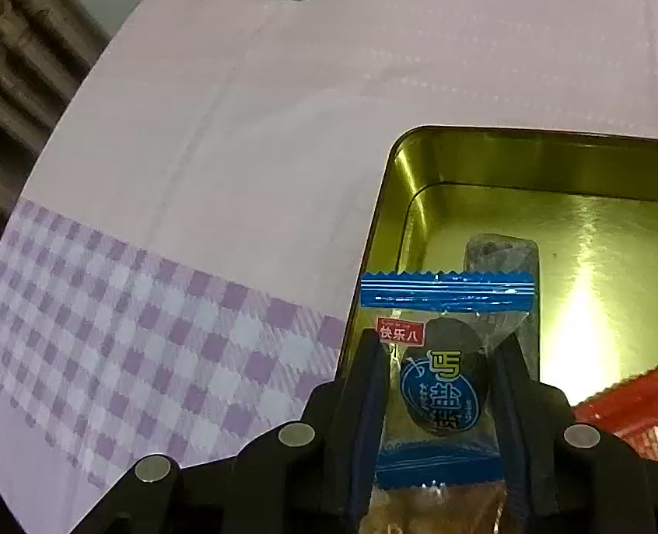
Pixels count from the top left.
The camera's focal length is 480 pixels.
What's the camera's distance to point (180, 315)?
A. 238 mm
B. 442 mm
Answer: A.
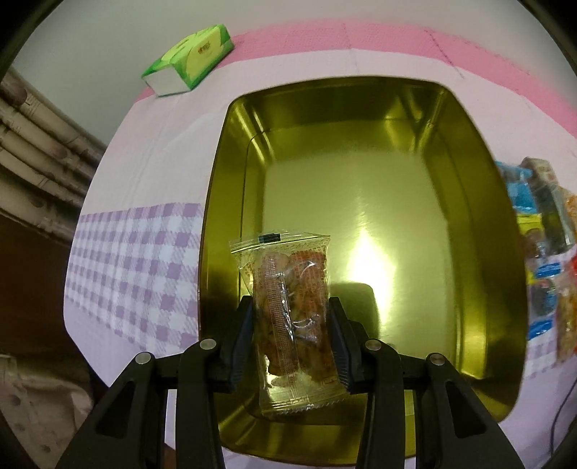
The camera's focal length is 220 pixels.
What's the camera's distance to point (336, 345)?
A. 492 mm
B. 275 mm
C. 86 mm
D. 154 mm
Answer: C.
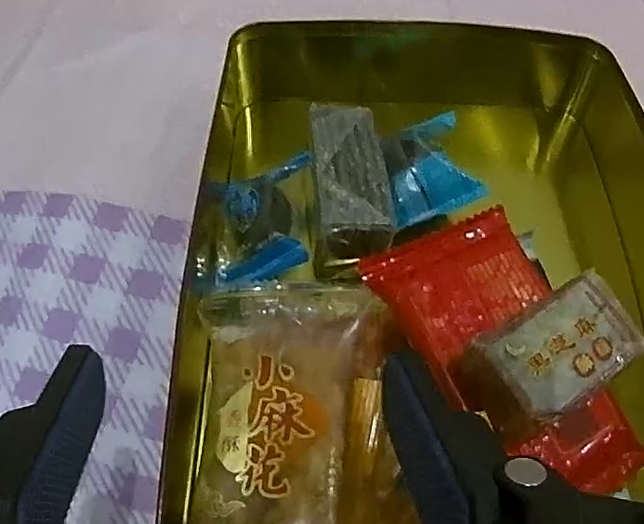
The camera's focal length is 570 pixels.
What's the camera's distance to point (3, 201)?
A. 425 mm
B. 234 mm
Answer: B.
